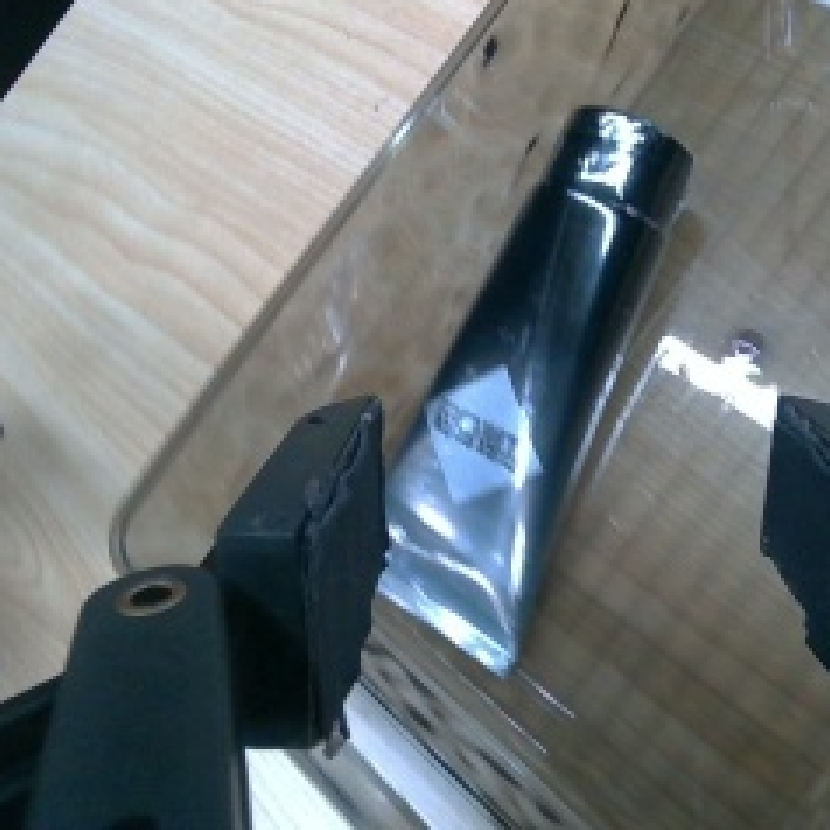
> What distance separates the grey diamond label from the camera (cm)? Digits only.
19.9
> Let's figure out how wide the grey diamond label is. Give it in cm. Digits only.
2.7
